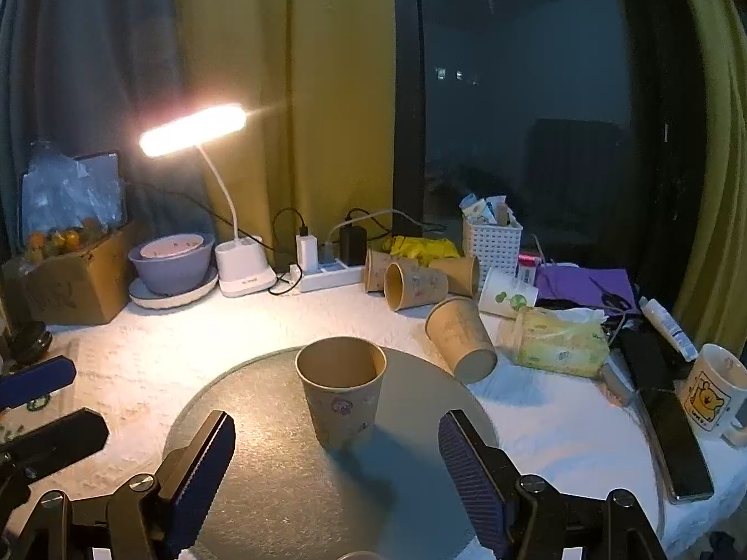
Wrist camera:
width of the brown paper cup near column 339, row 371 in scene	6 centimetres.
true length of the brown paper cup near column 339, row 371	9 centimetres.
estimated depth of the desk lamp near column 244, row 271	60 centimetres.
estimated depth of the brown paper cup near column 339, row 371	30 centimetres.
